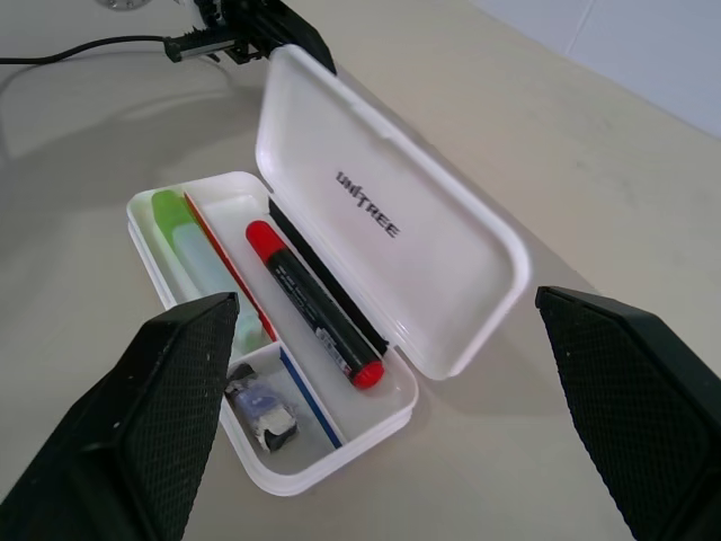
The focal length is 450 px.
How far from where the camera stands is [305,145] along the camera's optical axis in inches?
9.72

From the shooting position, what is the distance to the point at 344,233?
24.1 centimetres

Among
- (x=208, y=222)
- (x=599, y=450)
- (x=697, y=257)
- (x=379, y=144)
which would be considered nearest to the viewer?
(x=599, y=450)

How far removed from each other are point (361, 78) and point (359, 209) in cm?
31.4

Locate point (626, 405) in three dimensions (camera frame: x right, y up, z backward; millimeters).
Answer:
(44, -22, -70)

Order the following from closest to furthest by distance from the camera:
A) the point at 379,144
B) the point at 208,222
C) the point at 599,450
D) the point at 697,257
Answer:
the point at 599,450 → the point at 379,144 → the point at 208,222 → the point at 697,257

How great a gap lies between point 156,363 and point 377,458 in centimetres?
15.0

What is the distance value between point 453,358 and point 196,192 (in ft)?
0.59

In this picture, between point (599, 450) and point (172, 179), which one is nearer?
point (599, 450)

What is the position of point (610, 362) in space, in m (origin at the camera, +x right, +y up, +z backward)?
(0.043, -0.016, -0.075)

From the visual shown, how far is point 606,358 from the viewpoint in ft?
0.25

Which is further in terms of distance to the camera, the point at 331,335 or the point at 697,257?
the point at 697,257

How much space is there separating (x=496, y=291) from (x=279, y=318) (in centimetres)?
11.4

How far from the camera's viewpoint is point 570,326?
3.48 inches

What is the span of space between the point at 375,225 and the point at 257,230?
0.245 feet

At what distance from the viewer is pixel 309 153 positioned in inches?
9.73

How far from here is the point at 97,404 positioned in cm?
6.1

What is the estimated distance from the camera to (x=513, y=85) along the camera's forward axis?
529mm

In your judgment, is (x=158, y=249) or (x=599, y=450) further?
(x=158, y=249)

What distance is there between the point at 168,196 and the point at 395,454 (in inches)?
7.24

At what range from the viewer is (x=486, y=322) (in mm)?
180

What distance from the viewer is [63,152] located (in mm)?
309

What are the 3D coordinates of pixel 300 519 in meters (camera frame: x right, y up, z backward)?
(-0.021, -0.097, -0.171)
